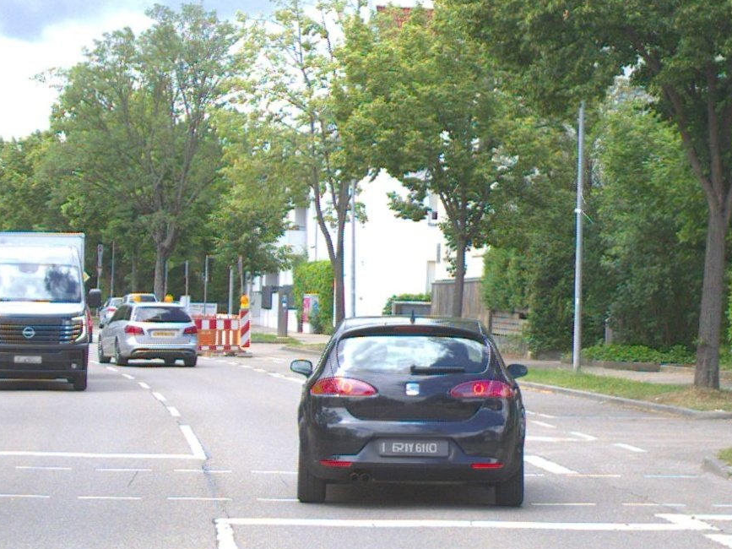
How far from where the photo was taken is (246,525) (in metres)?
19.9

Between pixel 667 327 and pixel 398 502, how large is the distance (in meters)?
45.5

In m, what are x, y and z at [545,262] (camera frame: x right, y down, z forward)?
(4.71, -0.32, 76.02)

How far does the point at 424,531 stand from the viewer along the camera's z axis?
1983 cm

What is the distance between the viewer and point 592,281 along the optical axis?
75.0 meters

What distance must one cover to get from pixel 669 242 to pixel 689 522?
131ft

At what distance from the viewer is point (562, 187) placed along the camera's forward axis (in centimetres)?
6896

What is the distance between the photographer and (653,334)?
221ft

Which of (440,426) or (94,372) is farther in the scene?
(94,372)

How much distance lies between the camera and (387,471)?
68.3 ft

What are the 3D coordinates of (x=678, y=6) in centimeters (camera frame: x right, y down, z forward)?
(458, -390, 4269)

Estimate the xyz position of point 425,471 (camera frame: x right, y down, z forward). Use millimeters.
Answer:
(434, 1411, 20833)

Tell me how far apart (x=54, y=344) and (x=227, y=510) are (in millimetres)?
26965

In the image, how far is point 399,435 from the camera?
20.9 metres

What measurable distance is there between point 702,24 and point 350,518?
2270 cm

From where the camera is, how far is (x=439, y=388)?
68.8 feet

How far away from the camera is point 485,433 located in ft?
68.7

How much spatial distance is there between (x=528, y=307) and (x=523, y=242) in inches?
301

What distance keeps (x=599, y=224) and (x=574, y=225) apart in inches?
35.7
